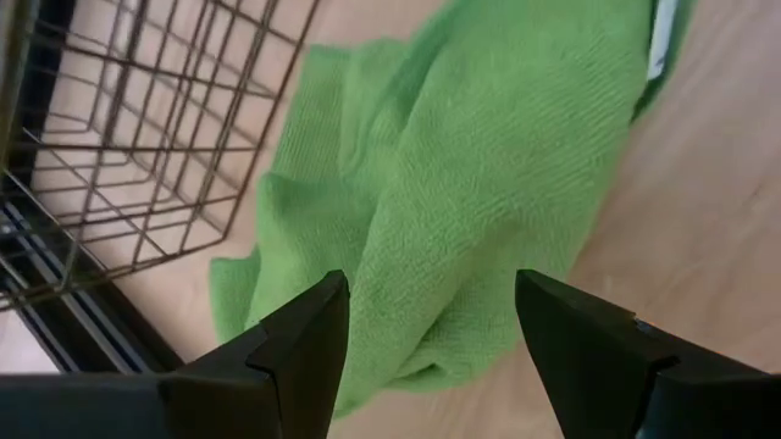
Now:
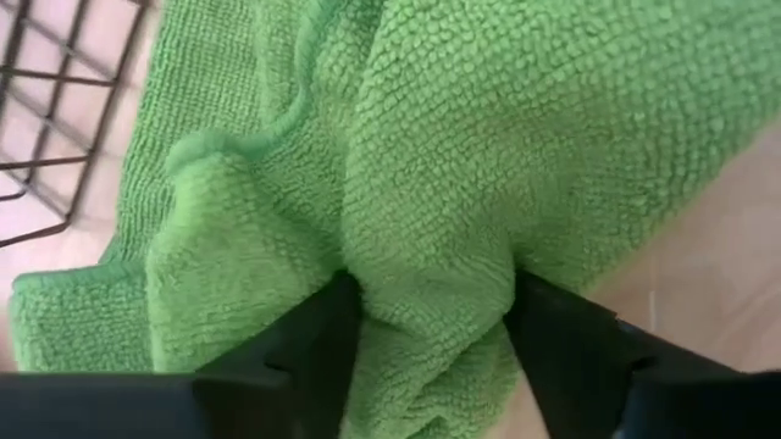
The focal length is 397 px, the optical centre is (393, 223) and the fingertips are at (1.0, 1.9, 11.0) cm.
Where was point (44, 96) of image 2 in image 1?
[211, 158]
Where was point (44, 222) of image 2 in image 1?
[212, 237]
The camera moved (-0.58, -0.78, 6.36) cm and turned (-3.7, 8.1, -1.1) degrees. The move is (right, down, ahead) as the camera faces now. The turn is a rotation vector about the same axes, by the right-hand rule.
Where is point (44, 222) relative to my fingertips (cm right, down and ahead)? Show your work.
Match in image 1: (212, 237)
Lens distortion: small
Corrected for the turn = (212, 237) rotated by (3.7, -8.1, 1.1) degrees = (139, 207)
Parallax in x = 139 - 44 = 95 px
Pixels from centre = 139 - 393 = -254 px
Depth = (focal length * move right - pixels from centre * move ahead) / parallax = (397 * (-0.58) - (-254) * 6.36) / 95 = (-230.26 - (-1615.44)) / 95 = 1385.18 / 95 = 14.6 cm
Right of the camera ~ -13.1 cm
Down from the camera ~ -0.1 cm
From the fingertips = (right, down, depth) - fingertips = (-13.1, -0.1, 14.6) - (1.0, 1.9, 11.0) = (-14.1, -2.0, 3.6) cm
Would closing now pinch that exact spot? no
